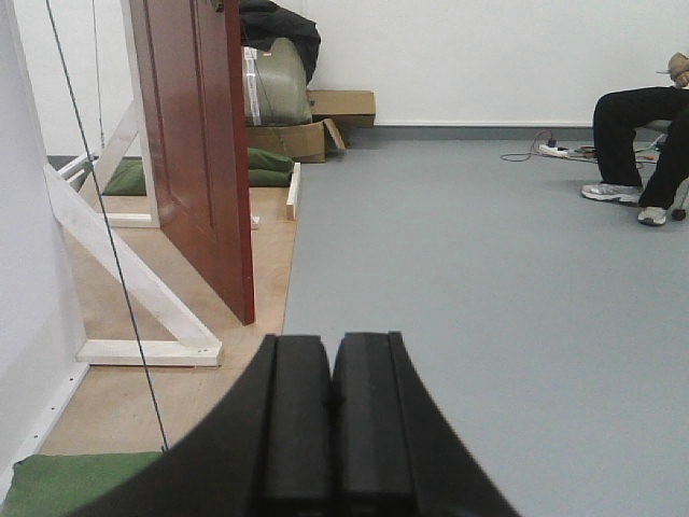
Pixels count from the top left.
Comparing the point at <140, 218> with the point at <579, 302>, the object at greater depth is the point at <140, 218>.
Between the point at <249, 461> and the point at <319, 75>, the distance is 3.79 meters.
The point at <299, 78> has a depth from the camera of 3.27 meters.
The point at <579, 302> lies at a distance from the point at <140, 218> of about 1.83 meters.
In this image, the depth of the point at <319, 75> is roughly 3.70 meters.
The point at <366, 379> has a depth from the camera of 0.10 meters.
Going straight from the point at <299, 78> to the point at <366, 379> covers 3.33 meters.
